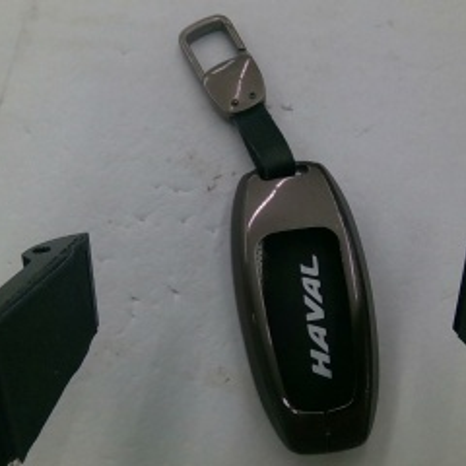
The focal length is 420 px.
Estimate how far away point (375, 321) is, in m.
0.13
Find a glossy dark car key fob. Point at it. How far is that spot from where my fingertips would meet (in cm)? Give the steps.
Where the fingertips would meet: at (269, 261), depth ≈ 11.4 cm
Glossy dark car key fob: at (299, 270), depth ≈ 13.1 cm
Forward = object depth - fingertip depth = 13.1 - 11.4 = 1.7 cm
Right of the fingertips ≈ 1.1 cm
Down from the fingertips ≈ 0.4 cm
Distance = sqrt(forward^2 + right^2 + down^2) = sqrt(1.7^2 + 1.1^2 + 0.4^2) = 2.1 cm
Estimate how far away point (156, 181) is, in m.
0.15
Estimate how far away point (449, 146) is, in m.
0.15
